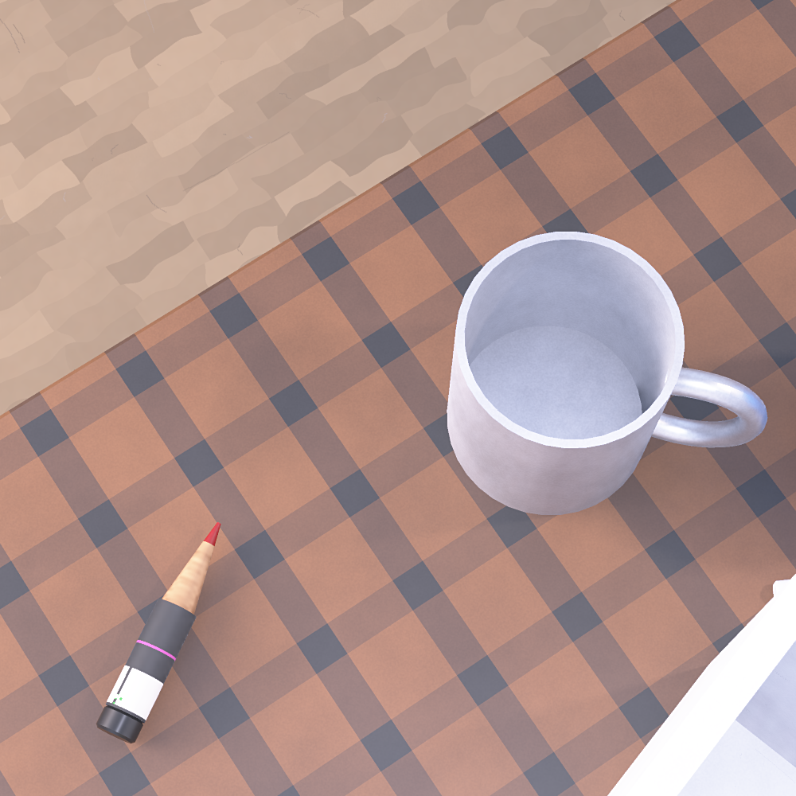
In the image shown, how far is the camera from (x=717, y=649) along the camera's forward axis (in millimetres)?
742

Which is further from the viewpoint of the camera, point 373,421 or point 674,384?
point 373,421

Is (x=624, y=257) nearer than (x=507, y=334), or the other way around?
(x=624, y=257)

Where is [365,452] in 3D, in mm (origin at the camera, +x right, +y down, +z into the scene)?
(-12, 21, 763)

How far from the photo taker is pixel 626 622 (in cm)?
74.4

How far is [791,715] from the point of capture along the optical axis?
67.1 centimetres

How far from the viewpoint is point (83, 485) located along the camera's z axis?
0.758 meters

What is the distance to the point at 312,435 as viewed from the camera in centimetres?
76.5

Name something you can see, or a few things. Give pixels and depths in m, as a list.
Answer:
- marker [157,649]: 0.724 m

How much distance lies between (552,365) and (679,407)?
0.169ft

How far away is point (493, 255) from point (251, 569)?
0.515ft

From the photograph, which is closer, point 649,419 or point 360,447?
point 649,419

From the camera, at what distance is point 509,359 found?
2.526 ft

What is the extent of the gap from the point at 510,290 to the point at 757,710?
0.173 m

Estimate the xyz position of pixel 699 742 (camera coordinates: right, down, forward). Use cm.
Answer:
(8.5, 9.7, 56.2)

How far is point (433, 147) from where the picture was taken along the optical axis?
1656mm

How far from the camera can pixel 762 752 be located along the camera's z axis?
728 mm

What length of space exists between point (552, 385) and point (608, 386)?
0.022 metres
